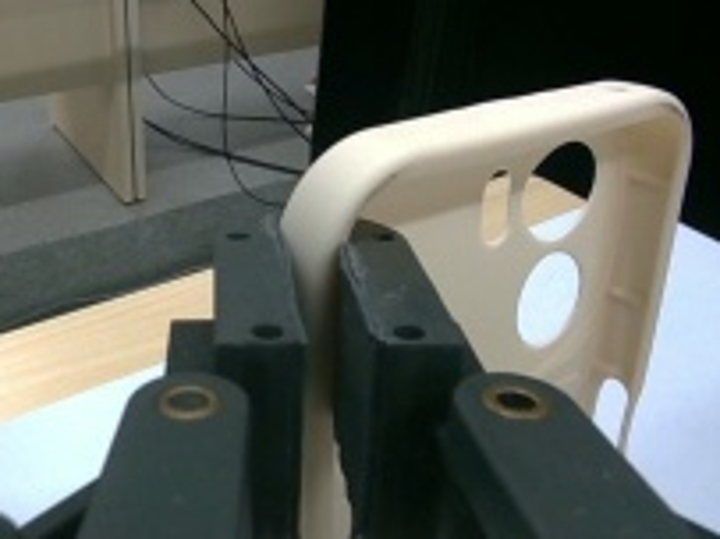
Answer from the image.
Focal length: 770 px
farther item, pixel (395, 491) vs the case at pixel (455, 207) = case at pixel (455, 207)
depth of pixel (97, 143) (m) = 1.9
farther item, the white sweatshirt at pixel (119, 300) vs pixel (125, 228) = Not visible
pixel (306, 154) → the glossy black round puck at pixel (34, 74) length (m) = Glossy black round puck not visible
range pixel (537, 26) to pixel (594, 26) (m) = 0.1
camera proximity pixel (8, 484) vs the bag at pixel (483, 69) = Can't see any bag
